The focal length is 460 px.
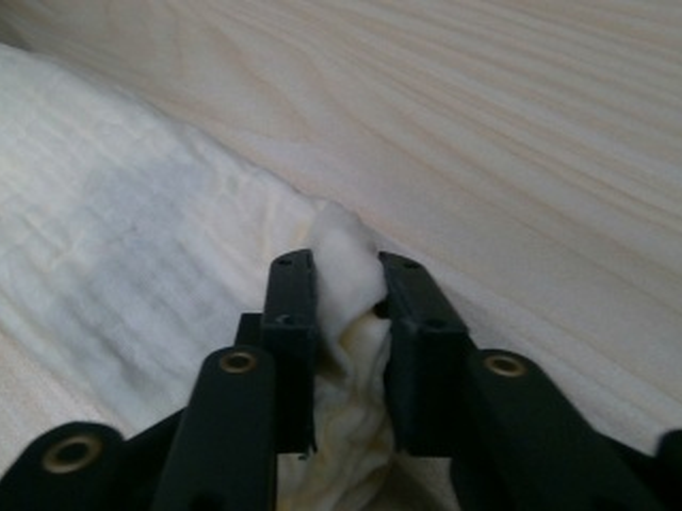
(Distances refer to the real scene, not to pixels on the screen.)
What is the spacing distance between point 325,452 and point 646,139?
121 millimetres

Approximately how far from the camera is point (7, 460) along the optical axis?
105mm

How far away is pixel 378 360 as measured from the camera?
8.4 centimetres

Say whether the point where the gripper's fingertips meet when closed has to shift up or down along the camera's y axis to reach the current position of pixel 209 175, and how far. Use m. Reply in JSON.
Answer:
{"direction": "up", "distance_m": 0.026}

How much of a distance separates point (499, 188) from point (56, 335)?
0.115 m

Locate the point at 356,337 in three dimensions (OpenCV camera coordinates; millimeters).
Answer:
(3, 15, 86)

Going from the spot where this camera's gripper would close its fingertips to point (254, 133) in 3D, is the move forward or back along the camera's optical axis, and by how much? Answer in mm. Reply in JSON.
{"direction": "forward", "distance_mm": 32}

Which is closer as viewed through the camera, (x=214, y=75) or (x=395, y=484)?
(x=395, y=484)

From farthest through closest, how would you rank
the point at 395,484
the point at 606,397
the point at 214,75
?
the point at 214,75 > the point at 606,397 > the point at 395,484

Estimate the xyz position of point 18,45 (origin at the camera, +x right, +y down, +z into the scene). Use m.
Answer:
(-0.129, -0.084, 0.173)

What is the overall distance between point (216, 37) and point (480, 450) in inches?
6.35

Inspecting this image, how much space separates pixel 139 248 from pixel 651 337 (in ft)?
0.385

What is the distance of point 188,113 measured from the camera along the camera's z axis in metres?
0.150

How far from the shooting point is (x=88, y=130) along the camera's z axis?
122 mm

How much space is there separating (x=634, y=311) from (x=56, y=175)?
0.481 feet

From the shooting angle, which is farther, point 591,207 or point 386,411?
point 591,207

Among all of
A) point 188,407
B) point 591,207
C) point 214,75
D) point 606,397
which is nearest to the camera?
point 188,407

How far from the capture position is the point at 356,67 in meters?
0.154

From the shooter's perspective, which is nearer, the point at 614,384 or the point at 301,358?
the point at 301,358

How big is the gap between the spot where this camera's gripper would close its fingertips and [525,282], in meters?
0.047

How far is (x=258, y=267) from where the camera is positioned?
98mm

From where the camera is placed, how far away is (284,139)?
143mm

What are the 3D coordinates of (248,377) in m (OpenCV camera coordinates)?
(-0.013, 0.017, 0.064)

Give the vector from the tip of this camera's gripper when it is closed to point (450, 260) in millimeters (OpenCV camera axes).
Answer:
(30, -5, 9)

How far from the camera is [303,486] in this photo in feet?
0.260

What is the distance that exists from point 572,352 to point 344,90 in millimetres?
100

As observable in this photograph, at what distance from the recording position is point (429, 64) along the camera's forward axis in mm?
152
